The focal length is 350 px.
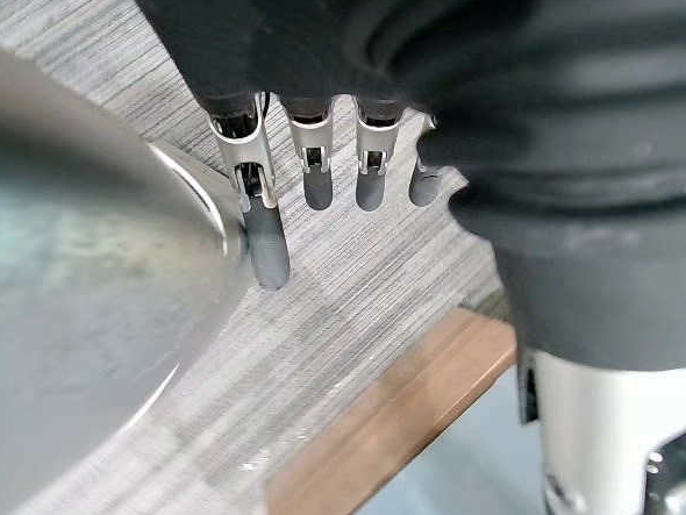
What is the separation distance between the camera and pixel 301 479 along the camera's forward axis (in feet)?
2.11

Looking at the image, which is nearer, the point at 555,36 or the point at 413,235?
the point at 555,36

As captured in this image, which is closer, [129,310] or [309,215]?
[129,310]

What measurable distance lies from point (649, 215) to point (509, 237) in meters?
0.02

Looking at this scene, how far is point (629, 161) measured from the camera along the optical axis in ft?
0.15

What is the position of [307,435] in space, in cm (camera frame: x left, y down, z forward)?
(6.7, 34.9, 67.7)

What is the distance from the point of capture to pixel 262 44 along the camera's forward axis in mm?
77

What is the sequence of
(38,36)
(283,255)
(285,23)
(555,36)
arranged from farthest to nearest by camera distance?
(38,36) > (283,255) > (285,23) > (555,36)

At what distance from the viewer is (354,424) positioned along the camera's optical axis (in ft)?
2.21

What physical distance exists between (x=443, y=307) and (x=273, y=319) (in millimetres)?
359

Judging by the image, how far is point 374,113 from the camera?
0.428ft

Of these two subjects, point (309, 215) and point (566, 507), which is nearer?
point (566, 507)

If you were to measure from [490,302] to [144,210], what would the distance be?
79.6 centimetres

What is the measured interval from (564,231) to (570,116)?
18 millimetres

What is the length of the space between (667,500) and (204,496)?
74.7 cm

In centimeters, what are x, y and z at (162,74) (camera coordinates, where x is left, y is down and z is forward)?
(27.2, -27.5, 53.8)

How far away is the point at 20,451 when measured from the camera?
0.08 metres

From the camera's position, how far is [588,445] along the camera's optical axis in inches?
2.88

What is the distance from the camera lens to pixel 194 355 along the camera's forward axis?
149 millimetres

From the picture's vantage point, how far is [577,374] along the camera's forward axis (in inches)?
2.72

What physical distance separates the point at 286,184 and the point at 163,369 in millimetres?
520

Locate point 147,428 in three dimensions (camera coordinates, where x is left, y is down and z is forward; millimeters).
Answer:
(327, 288, 591)

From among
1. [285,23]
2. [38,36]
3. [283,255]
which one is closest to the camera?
[285,23]
